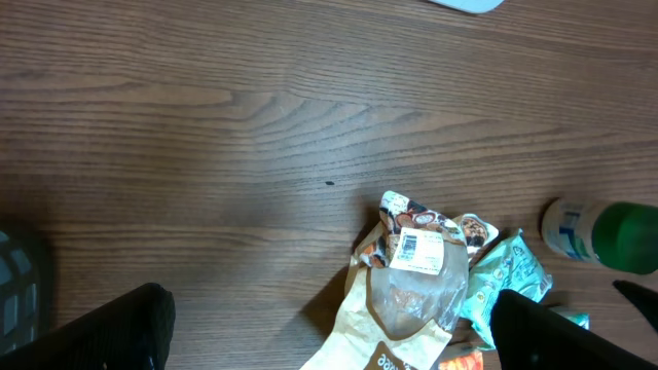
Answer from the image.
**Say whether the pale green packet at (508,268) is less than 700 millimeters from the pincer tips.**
Yep

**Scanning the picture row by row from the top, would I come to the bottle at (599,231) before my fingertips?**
Yep

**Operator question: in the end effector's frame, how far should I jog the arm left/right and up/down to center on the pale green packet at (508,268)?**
188 millimeters to the right; 160 millimeters down

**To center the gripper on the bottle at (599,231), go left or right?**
Right

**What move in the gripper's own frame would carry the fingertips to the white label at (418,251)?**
78 millimeters to the right; 107 millimeters down; 166 millimeters forward

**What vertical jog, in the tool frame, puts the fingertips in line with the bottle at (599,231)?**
105 millimeters down

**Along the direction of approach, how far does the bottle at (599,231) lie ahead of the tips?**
About 193 millimeters

